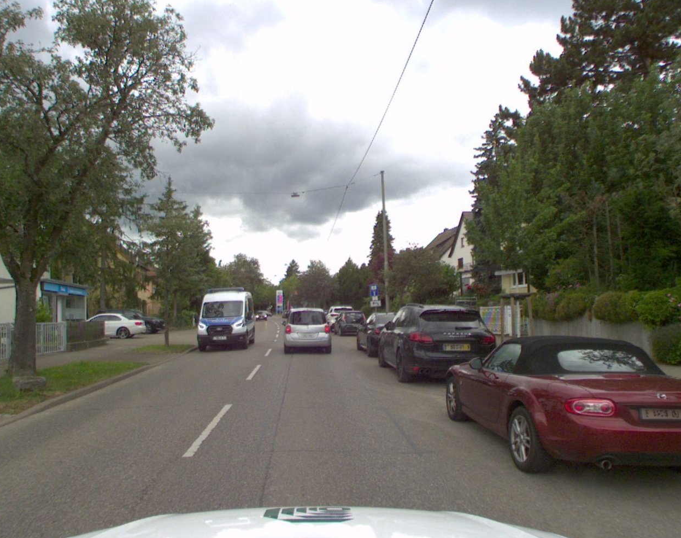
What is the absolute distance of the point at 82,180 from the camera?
11.4m

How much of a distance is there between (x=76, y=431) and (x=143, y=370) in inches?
301

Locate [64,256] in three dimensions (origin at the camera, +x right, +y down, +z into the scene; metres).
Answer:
(-7.01, -0.30, 12.91)

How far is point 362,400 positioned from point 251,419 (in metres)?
2.29

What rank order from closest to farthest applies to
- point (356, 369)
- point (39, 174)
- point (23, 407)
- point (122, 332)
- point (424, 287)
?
point (23, 407) < point (39, 174) < point (356, 369) < point (122, 332) < point (424, 287)

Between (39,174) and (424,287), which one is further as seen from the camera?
(424,287)

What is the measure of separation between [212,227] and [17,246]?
9.11 meters

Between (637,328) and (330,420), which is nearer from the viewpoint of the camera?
(330,420)

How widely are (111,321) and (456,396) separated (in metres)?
25.4

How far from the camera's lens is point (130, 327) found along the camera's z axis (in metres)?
28.4

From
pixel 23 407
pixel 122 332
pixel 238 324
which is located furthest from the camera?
pixel 122 332

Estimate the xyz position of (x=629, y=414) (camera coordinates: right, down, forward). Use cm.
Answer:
(237, 119, 451)

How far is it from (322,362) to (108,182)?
23.9 feet

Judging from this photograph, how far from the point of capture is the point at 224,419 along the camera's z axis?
282 inches

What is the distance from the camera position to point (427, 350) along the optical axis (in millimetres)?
10356

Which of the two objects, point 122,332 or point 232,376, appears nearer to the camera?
point 232,376

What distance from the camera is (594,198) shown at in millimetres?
17581

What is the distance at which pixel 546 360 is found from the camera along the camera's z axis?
5288mm

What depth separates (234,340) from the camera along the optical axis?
2111cm

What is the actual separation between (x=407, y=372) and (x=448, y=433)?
14.8 ft

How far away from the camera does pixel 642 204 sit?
1464cm

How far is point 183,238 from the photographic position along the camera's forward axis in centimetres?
2138

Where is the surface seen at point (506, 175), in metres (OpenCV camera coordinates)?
(4.05, -2.25, 13.75)
